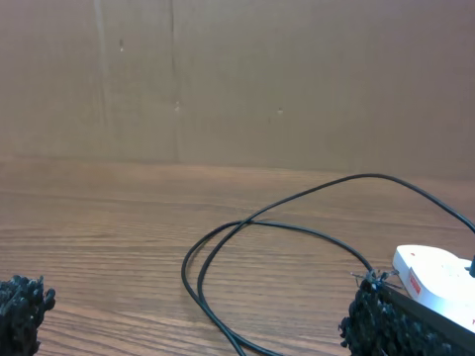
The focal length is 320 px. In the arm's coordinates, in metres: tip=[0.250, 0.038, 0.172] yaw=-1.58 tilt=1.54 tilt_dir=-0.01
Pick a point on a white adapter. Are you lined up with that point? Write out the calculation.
White adapter: at (471, 300)
Spot straight below the gripper: below the image
Gap right in the image ≈ 0.215 m
Gap up in the image ≈ 0.117 m
Image right, in the arm's axes = (cos(yaw), sin(yaw)) = (cos(-1.58), sin(-1.58)) = (-0.009, -1.000)
Image up, in the arm's axes = (-sin(yaw), cos(yaw)) = (1.000, -0.009)
Move = gap right · image right + gap up · image up = 0.215 · (-0.009, -1.000) + 0.117 · (1.000, -0.009) = (0.115, -0.216) m
Target = tip + move = (0.250, 0.038) + (0.115, -0.216) = (0.365, -0.178) m
Length of the move = √(0.115² + (-0.216)²) = 0.245 m
Lined up (within 0.02 m)? 0.245 ≥ 0.02, so no
